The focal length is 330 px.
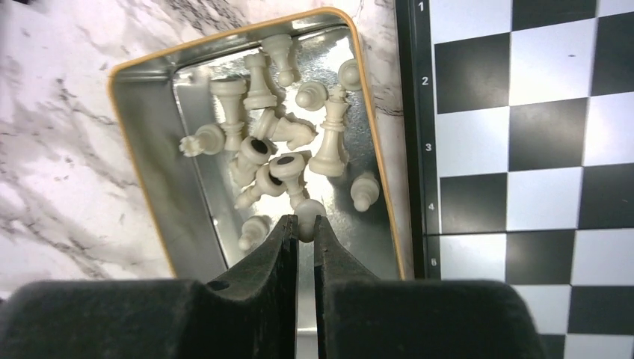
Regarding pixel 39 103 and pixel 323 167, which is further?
pixel 39 103

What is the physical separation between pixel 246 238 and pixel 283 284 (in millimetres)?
125

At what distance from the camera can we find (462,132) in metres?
0.154

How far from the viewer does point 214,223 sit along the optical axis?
0.694 feet

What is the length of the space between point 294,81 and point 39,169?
20.3 centimetres

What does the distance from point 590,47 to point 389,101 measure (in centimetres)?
8.6

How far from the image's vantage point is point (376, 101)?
0.173 meters

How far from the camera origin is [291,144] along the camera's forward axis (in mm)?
178

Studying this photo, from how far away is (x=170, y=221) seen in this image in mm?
173

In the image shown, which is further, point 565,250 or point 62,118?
point 62,118

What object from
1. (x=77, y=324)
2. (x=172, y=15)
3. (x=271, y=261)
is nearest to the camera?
(x=77, y=324)

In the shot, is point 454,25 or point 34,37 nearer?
point 454,25

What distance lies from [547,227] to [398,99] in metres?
0.098

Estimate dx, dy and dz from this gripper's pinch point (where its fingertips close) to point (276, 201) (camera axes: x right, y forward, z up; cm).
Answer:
(-2.1, 5.0, 0.7)

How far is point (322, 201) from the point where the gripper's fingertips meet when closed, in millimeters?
45

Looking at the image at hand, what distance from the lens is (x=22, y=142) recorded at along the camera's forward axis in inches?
8.93

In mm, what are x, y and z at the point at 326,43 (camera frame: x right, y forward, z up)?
(4, 164, 70)

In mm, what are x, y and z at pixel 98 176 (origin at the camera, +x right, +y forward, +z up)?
(-153, 224, 4)

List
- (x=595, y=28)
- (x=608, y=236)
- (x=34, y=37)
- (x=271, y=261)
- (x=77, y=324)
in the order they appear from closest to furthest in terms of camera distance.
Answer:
(x=77, y=324) < (x=271, y=261) < (x=595, y=28) < (x=608, y=236) < (x=34, y=37)

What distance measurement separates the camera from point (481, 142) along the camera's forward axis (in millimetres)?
154

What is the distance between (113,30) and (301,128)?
0.419 feet

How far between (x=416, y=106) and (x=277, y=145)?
0.077m

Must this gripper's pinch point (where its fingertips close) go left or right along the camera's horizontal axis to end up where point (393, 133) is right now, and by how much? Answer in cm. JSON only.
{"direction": "right", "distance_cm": 4.6}

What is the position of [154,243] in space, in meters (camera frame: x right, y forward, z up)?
(-0.119, 0.233, -0.045)

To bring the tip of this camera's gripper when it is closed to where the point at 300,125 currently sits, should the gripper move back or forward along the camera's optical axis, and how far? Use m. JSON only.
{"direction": "forward", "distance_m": 0.024}

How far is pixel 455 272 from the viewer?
0.177 metres

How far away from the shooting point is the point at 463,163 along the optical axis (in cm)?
15.9
